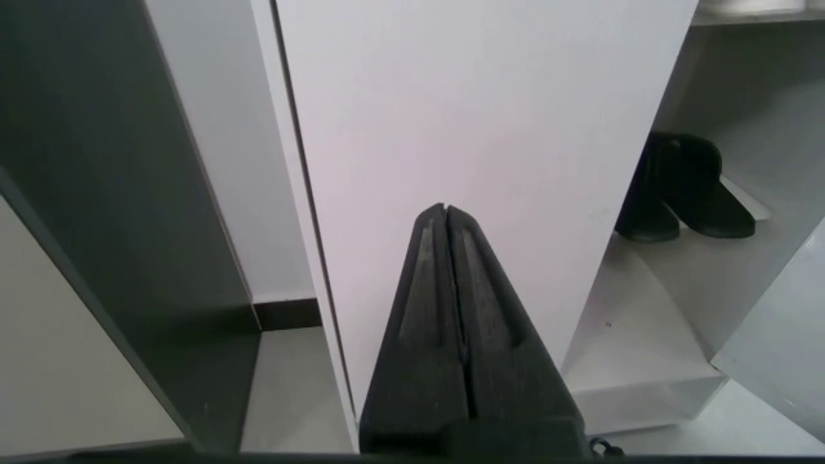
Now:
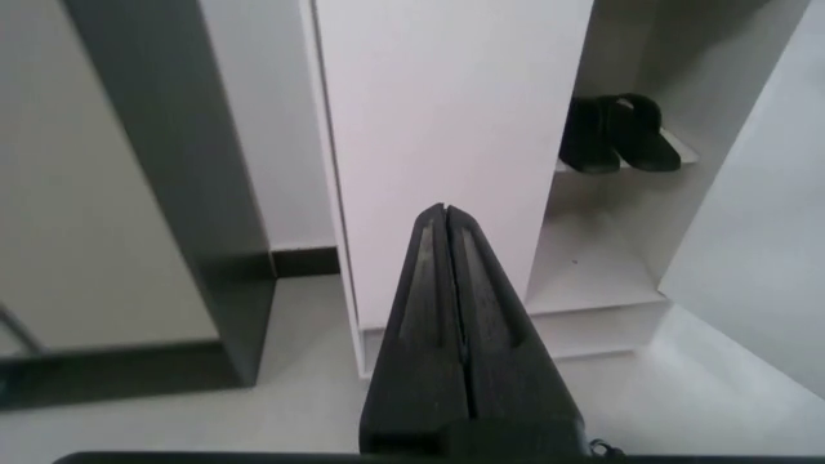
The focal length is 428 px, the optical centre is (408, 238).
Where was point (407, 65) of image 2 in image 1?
[419, 130]
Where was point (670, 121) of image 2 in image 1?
[730, 168]
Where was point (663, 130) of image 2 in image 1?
[723, 179]
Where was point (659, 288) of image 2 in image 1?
[713, 360]
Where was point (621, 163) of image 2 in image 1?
[680, 225]
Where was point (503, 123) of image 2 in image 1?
[544, 197]
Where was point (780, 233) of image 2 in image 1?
out of view
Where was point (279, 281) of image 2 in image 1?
[264, 335]
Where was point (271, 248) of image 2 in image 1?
[253, 299]
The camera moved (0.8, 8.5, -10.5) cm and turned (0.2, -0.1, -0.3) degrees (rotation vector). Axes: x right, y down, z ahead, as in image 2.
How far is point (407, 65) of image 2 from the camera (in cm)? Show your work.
In image 1: (419, 130)
Lens distortion: small
With the camera's turn undone = (419, 130) rotated by (-0.2, 0.1, 0.3) degrees = (420, 132)
Shift in y = 132 − 65 = 67 px
Pixels from centre = 132 − 238 = -106 px
Depth = (focal length × move down − pixels from centre × move ahead) / shift = (428 × 8.5 − (-106) × (-10.5)) / 67 = (3638 − 1113) / 67 = 2525 / 67 = 37.7 cm
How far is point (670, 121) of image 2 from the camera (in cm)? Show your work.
In image 1: (730, 168)
Lens distortion: small
With the camera's turn undone = (730, 168) rotated by (-0.2, 0.1, 0.3) degrees = (731, 171)
Shift in x = 731 − 670 = 61 px
Pixels from centre = 731 − 408 = 323 px
Depth = (focal length × move right − pixels from centre × move ahead) / shift = (428 × 0.8 − 323 × (-10.5)) / 61 = (342.4 − (-3391.5)) / 61 = 3733.9 / 61 = 61.2 cm
